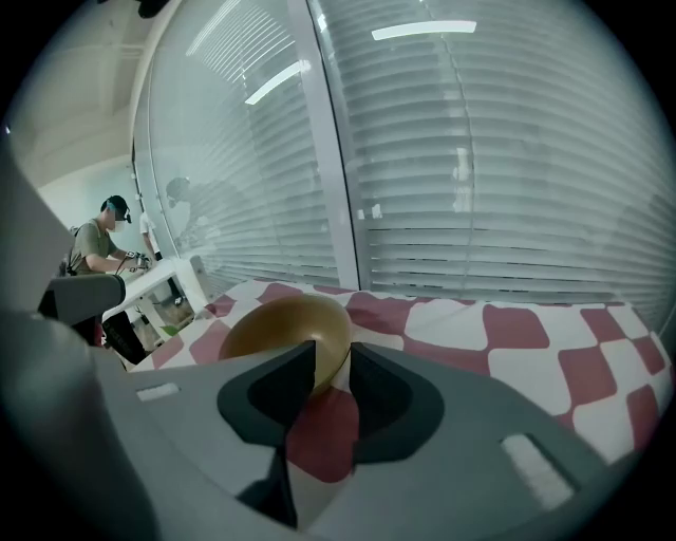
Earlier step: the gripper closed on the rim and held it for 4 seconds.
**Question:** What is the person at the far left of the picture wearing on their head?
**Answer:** They are wearing a dark cap.

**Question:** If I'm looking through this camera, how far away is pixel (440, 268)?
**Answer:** 20.0 centimetres

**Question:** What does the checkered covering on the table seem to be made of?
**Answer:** It seems to be made of fabric.

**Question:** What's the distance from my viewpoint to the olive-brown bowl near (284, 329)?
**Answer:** 16.4 centimetres

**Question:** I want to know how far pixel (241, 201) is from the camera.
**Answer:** 30.8 centimetres

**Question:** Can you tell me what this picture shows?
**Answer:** A gripper with dark fingertips reaches toward a tan bowl on a red-and-white checkered cloth beside a glass partition with blinds, while a person in a cap works at a white table in the background.

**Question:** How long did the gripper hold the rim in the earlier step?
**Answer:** It held the rim for 4 seconds.

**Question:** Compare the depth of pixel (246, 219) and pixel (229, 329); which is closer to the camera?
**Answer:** pixel (229, 329)

